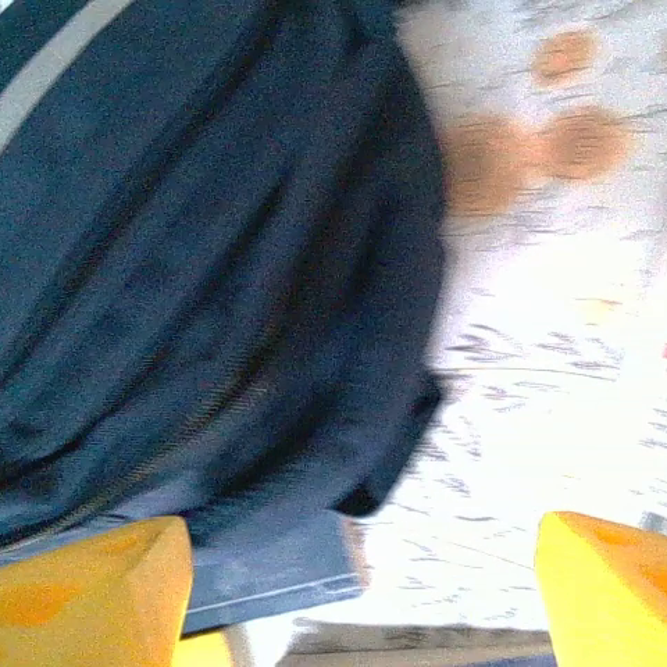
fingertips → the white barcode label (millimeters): 152
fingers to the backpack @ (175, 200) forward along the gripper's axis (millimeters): 122
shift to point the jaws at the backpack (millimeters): 64 left, then 34 up
